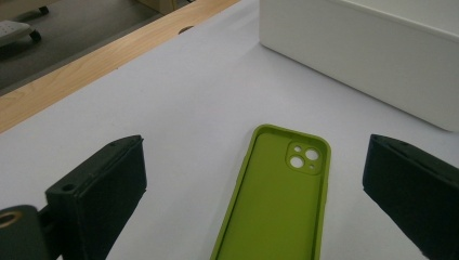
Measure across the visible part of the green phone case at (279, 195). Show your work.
Actual size ≈ 7.8 cm
Edge pixels: (234, 191), (325, 201)
Size in the image = √((325 − 234)² + (201 − 191)²) = 92 px
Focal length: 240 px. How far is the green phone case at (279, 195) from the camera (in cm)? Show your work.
Distance from the camera = focal length × actual size ÷ size in the image = 240 × 7.8 ÷ 92 = 20.3 cm
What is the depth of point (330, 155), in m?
0.223
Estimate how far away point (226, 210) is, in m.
0.197
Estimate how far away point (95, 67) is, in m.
0.351
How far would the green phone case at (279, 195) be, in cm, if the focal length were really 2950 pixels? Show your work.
Distance from the camera = focal length × actual size ÷ size in the image = 2950 × 7.8 ÷ 92 = 250.1 cm
